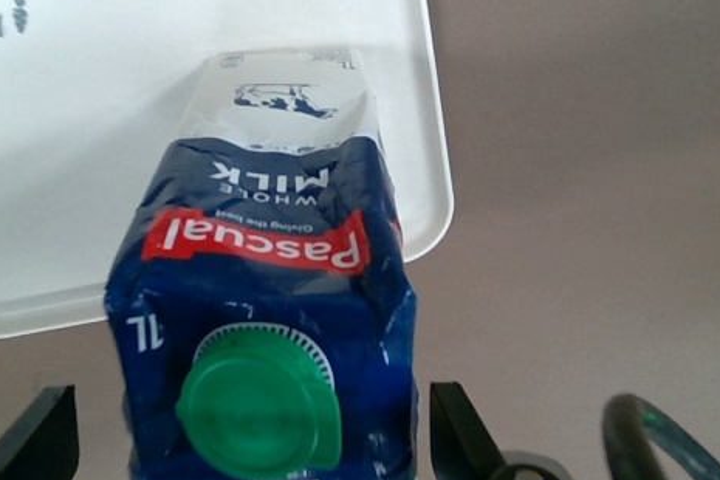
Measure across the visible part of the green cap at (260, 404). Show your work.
Actual size ~ 3.3 cm
Opposite edges: (178, 404), (338, 404)
Size in pixels = 338 - 178 = 160 px
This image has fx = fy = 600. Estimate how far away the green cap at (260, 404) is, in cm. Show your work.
Distance = focal length * actual size / size in pixels = 600 * 3.3 / 160 = 12.4 cm
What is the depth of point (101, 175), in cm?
32.3
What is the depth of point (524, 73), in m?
0.303
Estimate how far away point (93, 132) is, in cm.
31.3
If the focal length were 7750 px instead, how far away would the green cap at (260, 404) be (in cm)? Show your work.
Distance = focal length * actual size / size in pixels = 7750 * 3.3 / 160 = 159.8 cm
